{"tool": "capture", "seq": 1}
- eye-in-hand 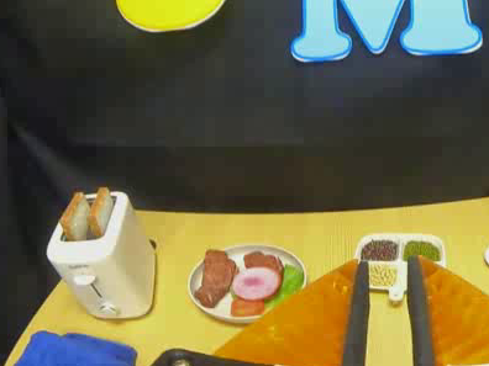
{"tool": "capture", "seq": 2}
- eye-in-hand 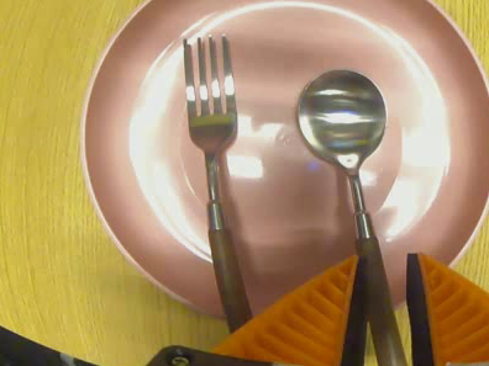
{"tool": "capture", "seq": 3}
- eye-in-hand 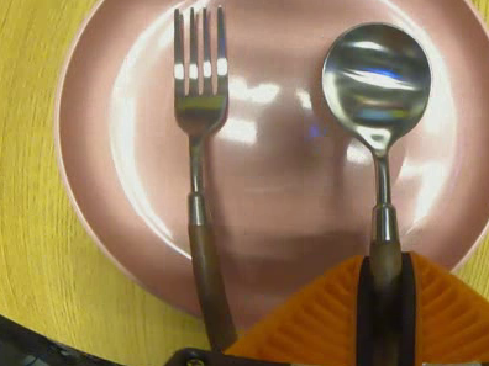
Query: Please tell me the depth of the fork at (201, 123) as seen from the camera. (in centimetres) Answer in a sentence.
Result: The picture puts the fork at (201, 123) at a depth of 18 centimetres.
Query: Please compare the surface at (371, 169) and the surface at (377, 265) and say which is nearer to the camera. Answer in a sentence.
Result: Comparing how far the surface at (371, 169) and the surface at (377, 265) are from the camera, the nearer is the surface at (377, 265).
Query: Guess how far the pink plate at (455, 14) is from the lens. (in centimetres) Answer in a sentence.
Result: The pink plate at (455, 14) lies at roughly 14 centimetres from the camera.
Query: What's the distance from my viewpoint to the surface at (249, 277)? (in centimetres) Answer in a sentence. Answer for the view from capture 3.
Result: From where the picture was taken, the surface at (249, 277) is about 19 centimetres away.
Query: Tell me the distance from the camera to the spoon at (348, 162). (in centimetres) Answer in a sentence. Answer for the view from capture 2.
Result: Looking through the camera, the spoon at (348, 162) is about 18 centimetres away.
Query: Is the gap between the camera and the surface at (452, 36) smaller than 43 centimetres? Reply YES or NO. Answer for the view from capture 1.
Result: NO
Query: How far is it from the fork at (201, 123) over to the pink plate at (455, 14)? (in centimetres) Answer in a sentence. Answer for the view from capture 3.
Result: The distance of the fork at (201, 123) from the pink plate at (455, 14) is about 13 centimetres.
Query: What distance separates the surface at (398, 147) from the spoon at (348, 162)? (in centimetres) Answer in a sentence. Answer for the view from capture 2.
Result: The 3D distance between the surface at (398, 147) and the spoon at (348, 162) comes to 3 centimetres.
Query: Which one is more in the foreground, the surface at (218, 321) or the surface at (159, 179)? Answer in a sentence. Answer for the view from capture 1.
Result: Comparing how far the surface at (218, 321) and the surface at (159, 179) are from the camera, the nearer is the surface at (218, 321).
